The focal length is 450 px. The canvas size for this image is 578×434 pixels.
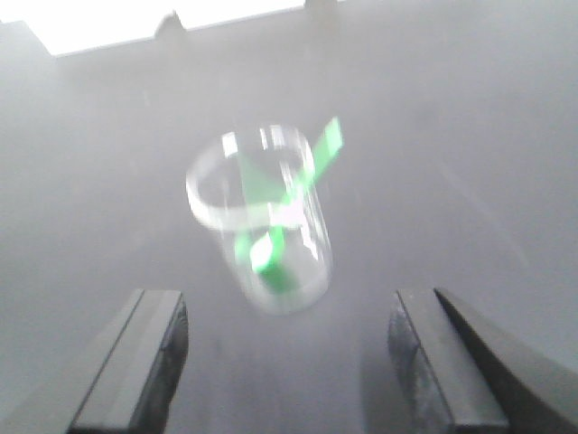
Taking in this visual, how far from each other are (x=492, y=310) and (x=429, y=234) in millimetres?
40

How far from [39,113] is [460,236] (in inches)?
14.63

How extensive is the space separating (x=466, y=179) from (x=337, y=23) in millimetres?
220

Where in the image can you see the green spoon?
(326,148)

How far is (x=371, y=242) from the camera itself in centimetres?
20.6

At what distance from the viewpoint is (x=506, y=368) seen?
0.08 metres

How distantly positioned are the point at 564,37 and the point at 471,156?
0.13 metres

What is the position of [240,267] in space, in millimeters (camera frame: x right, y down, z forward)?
(-23, 32, 218)

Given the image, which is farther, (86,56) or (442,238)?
(86,56)

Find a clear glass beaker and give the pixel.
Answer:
(262, 221)

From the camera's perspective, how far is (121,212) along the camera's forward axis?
0.882 ft

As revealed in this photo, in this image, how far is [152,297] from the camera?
0.11 meters

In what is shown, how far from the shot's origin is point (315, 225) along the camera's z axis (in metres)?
0.25

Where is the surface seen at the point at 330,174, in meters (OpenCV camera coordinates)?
(0.024, -0.015, 0.246)

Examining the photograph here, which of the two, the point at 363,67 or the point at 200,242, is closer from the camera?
the point at 200,242

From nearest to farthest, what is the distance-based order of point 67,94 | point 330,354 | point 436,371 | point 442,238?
1. point 436,371
2. point 330,354
3. point 442,238
4. point 67,94

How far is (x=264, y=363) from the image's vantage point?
0.18 m

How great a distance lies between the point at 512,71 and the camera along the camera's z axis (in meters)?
0.27

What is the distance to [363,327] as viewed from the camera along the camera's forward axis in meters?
0.18
